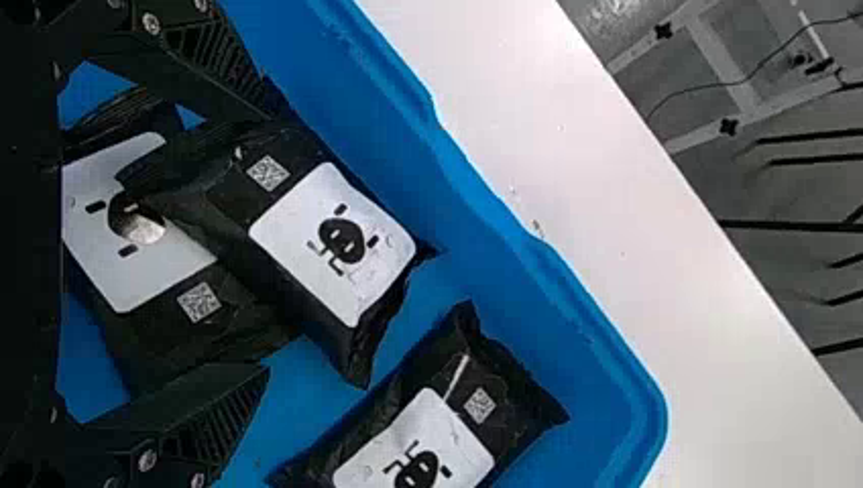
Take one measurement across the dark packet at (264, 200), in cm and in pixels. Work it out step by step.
True span ≈ 12.7 cm
Endpoints: (186, 134), (395, 312)
Span in the image = sqrt((395 - 186)^2 + (312 - 134)^2) = 275 px
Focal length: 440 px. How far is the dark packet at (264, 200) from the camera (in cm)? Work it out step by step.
Distance from the camera = focal length * true span / span in the image = 440 * 12.7 / 275 = 20.3 cm
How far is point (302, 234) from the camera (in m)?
0.201
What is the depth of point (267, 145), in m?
0.203
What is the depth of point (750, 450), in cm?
34.4
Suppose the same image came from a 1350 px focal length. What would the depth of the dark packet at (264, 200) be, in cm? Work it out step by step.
Distance from the camera = focal length * true span / span in the image = 1350 * 12.7 / 275 = 62.3 cm
